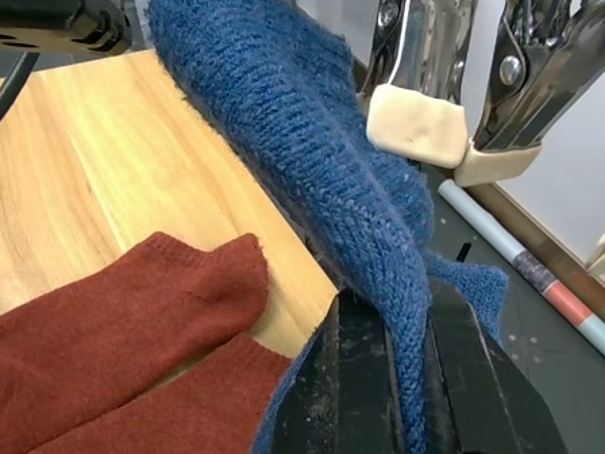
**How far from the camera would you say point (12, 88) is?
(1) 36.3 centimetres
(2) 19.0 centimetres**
(2)

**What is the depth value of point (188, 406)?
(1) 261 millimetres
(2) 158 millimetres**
(1)

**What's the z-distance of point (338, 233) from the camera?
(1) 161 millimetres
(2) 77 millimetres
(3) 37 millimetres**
(2)

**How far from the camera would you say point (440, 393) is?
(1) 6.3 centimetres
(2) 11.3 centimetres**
(1)

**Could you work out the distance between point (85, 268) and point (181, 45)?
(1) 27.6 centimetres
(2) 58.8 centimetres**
(1)

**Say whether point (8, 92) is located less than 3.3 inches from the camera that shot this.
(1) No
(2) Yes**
(1)

